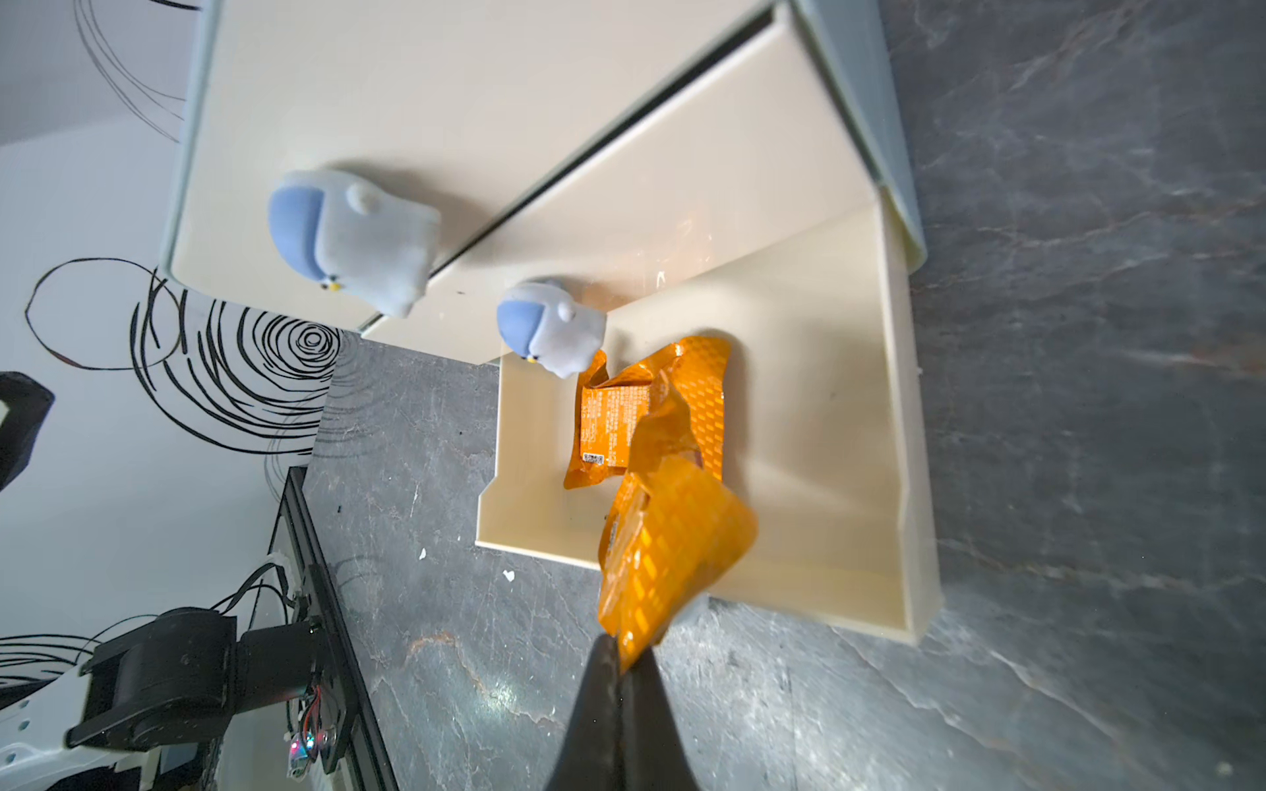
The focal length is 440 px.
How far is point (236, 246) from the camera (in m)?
0.118
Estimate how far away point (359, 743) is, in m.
0.364
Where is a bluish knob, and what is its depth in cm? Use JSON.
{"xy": [349, 241], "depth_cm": 8.6}
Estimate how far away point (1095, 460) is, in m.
0.110
